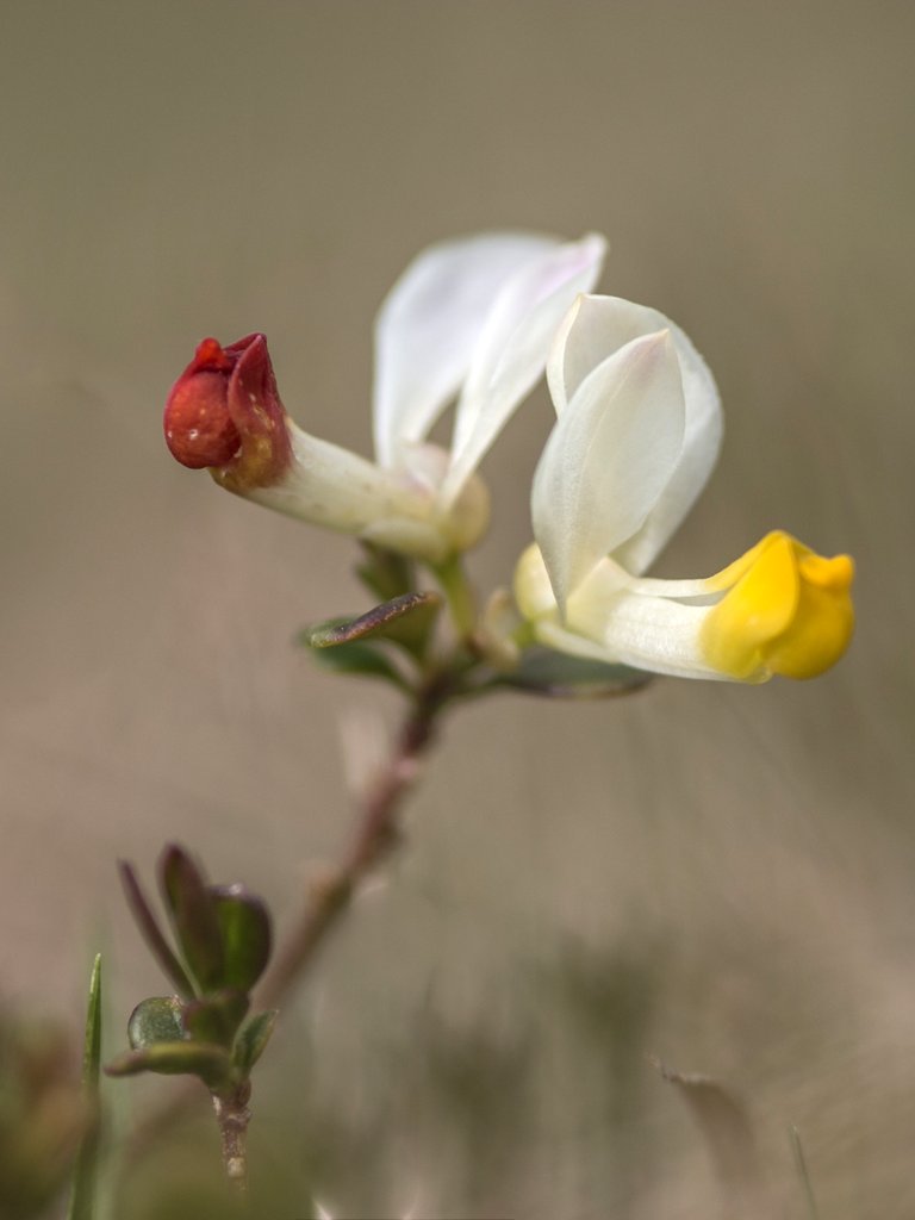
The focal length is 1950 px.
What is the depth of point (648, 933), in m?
0.10
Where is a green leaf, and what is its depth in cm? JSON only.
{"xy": [570, 676], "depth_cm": 8.4}
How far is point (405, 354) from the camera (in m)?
0.09
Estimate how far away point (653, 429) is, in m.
0.07
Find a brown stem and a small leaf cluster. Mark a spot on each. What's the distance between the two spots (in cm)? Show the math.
Brown stem: at (325, 900), depth: about 8.9 cm
Small leaf cluster: at (467, 665), depth: about 8.6 cm
Gap in the image plane: about 1.3 cm
Depth gap = 8.9 - 8.6 = 0.3 cm
Distance = sqrt(gap in the image plane^2 + depth gap^2) = sqrt(1.3^2 + 0.3^2) = 1.3 cm
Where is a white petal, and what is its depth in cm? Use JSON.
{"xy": [607, 460], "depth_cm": 7.6}
